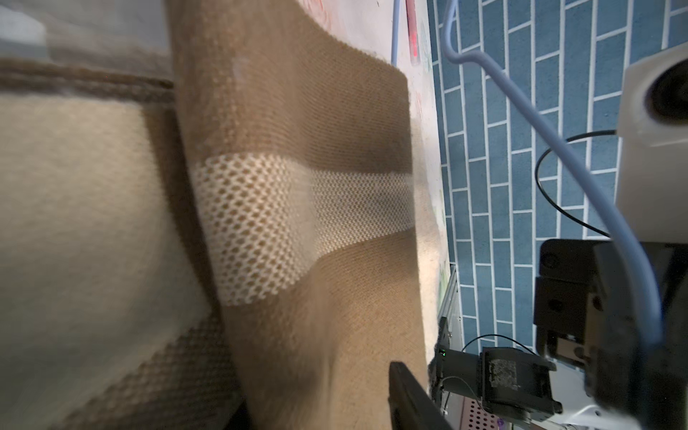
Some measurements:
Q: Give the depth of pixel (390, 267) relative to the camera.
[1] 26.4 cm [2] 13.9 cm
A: 2
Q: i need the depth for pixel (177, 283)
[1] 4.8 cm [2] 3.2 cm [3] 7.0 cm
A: 3
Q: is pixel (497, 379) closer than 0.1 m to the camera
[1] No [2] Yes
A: 1
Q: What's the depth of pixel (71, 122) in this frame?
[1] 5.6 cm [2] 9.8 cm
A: 1
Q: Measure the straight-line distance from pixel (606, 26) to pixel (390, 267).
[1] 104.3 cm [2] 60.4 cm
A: 2
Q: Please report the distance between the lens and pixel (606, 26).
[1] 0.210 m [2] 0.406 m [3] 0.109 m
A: 2
